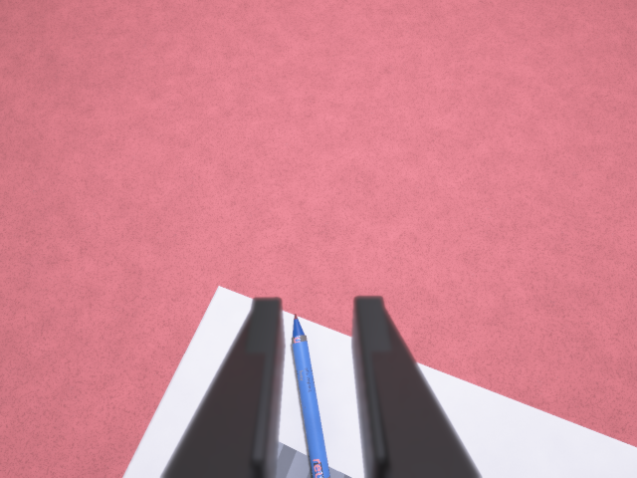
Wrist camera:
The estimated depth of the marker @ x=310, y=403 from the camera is 27.1 centimeters.
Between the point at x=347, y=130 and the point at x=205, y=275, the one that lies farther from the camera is the point at x=347, y=130.
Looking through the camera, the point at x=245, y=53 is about 135.1 centimeters away.
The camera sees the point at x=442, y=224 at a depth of 109.8 centimeters.
